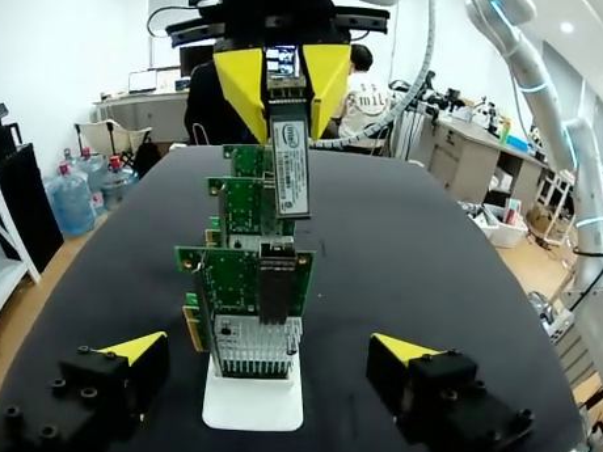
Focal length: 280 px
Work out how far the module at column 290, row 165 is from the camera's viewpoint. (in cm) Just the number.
12.6
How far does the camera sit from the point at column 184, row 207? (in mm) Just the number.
424
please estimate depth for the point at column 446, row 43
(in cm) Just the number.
234.0
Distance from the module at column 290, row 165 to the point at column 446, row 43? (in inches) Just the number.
137.3
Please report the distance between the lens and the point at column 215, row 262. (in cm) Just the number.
12.5
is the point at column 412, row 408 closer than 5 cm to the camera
no
